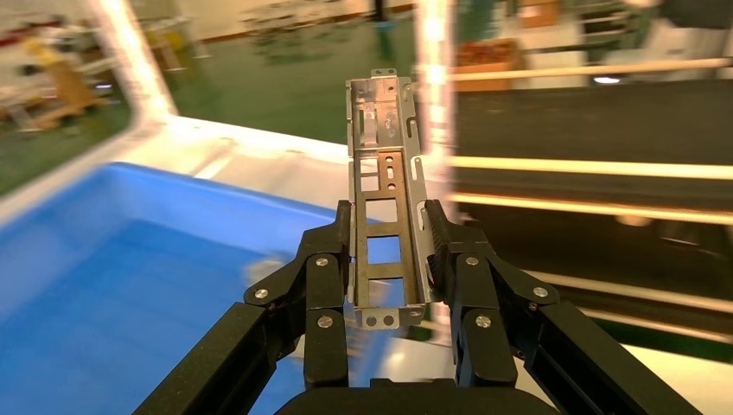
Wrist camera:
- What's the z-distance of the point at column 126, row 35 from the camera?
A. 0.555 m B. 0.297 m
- A
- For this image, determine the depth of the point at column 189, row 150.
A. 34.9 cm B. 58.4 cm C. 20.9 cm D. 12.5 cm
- B
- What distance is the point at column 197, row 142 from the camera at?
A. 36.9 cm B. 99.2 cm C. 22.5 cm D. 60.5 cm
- D
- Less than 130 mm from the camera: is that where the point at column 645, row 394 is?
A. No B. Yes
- B
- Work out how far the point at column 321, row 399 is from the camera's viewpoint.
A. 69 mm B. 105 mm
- A
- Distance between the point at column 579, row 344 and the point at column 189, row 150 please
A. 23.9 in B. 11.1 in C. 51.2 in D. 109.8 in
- A
